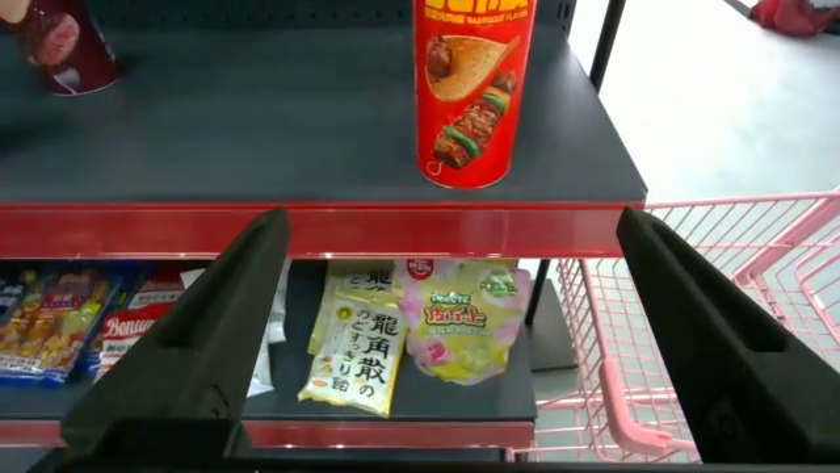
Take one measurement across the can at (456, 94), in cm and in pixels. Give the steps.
Real span ≈ 5.9 cm
Edge pixels: (416, 94), (520, 94)
Span in pixels = 520 - 416 = 104 px
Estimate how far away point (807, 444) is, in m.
0.063
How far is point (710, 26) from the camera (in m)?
2.652
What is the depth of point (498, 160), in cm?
27.3
